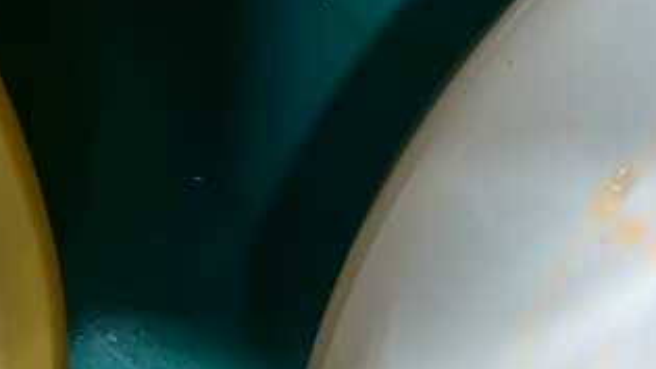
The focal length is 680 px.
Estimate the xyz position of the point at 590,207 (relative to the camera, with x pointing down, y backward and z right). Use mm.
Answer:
(3, -95, 36)

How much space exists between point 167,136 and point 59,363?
0.035 meters

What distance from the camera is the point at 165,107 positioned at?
0.083 meters

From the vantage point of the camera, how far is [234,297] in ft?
0.307

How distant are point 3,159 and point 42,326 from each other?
2.3 cm

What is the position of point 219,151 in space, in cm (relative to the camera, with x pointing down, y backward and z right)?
(-0.4, -8.6, -1.4)

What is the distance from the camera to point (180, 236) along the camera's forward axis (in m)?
0.089

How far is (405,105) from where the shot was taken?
0.286 ft

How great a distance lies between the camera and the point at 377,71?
0.280 ft

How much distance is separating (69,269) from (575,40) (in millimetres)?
72

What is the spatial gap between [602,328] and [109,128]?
3.05 inches

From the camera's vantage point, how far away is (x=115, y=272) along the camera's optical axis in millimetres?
90

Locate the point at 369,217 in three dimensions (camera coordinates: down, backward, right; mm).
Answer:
(5, -91, 5)

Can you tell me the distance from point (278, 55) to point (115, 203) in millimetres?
28

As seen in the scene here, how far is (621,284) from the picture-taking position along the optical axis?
101mm

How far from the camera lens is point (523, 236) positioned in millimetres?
95

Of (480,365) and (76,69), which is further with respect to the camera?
(480,365)

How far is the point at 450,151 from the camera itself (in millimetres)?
89

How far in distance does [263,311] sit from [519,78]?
46 mm
